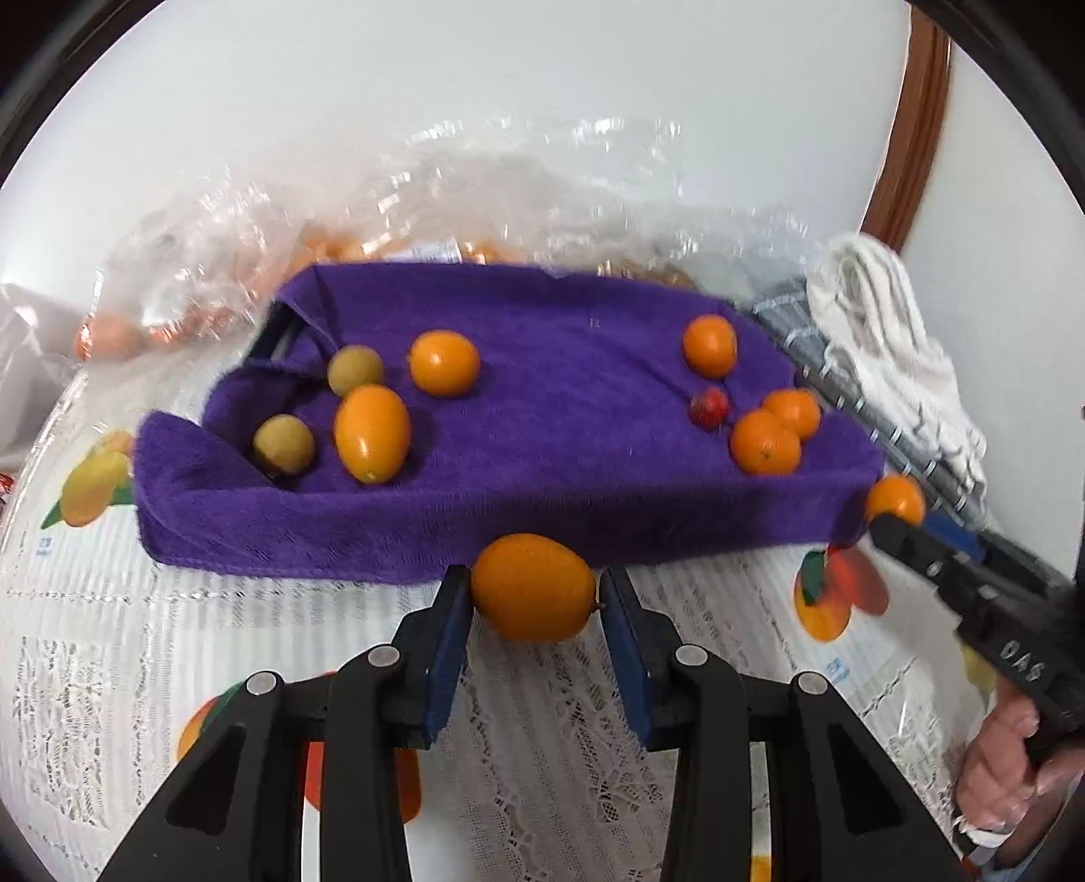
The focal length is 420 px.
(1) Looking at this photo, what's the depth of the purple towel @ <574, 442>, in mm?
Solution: approx. 197 millimetres
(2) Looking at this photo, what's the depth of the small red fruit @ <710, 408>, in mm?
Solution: approx. 215 millimetres
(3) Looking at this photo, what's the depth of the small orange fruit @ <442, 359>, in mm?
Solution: approx. 186 millimetres
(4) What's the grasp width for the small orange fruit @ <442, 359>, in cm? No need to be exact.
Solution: approx. 3 centimetres
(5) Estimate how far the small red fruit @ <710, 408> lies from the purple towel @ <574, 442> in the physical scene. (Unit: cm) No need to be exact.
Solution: approx. 8 centimetres
